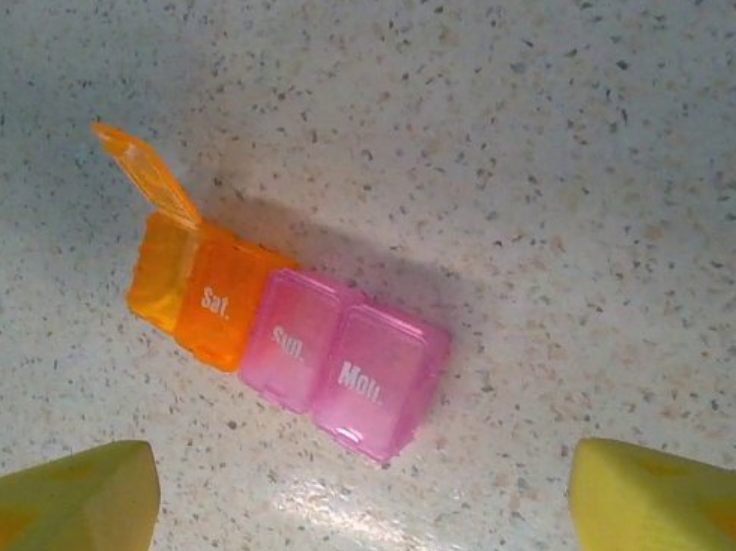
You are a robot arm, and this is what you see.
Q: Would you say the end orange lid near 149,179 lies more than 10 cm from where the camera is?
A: yep
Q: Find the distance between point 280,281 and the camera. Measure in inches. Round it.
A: 7 in
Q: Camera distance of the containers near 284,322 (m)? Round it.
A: 0.18 m
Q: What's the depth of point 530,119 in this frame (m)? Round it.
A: 0.17 m
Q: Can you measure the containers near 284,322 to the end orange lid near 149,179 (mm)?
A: 61 mm
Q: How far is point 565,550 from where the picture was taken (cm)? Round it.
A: 16 cm
